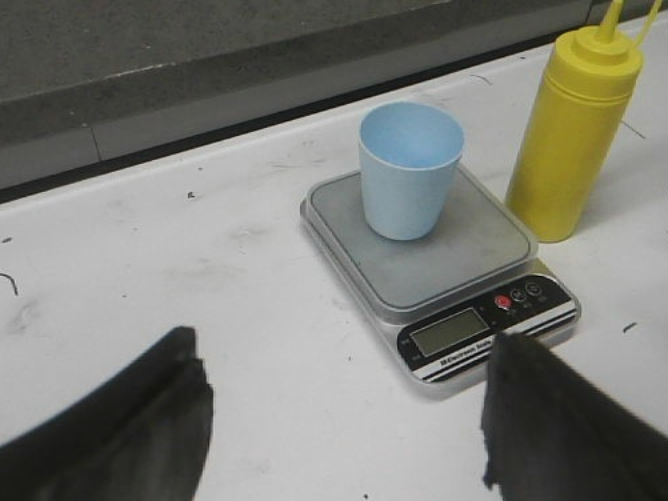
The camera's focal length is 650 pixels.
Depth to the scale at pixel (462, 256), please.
48.5 cm.

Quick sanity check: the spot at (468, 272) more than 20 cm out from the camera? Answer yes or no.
Yes.

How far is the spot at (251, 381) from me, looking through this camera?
45.2 cm.

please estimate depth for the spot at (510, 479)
10.5 cm.

